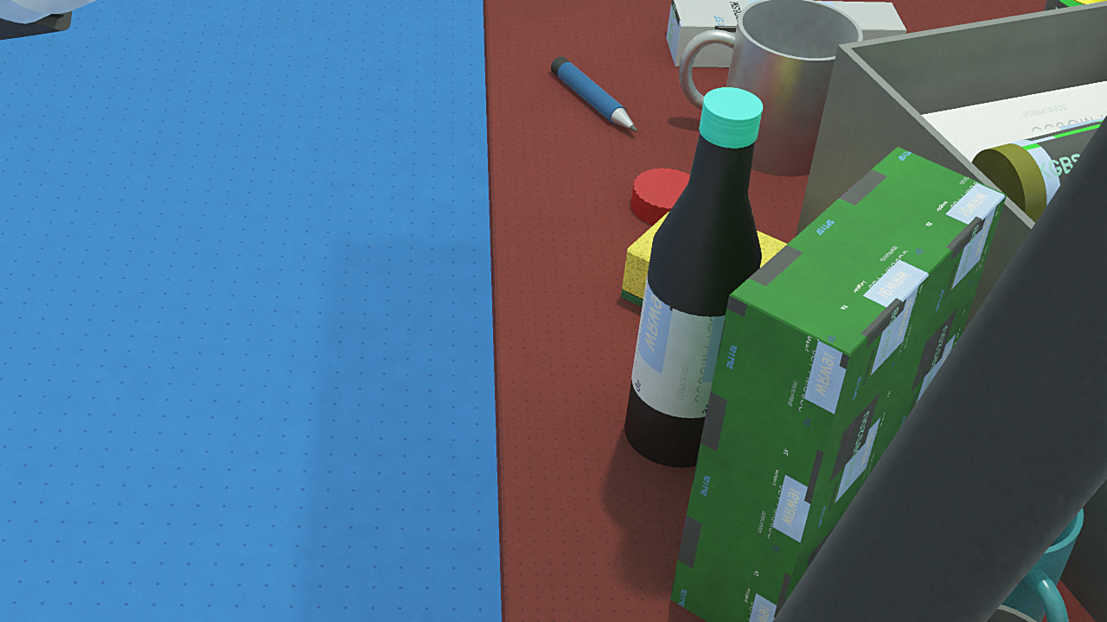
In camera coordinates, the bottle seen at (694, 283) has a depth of 853 millimeters.
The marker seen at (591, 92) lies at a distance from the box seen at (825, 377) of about 551 millimeters.
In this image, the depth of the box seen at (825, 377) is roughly 716 millimeters.
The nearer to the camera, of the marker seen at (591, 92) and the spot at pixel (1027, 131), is the spot at pixel (1027, 131).
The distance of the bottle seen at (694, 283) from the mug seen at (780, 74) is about 326 millimeters.
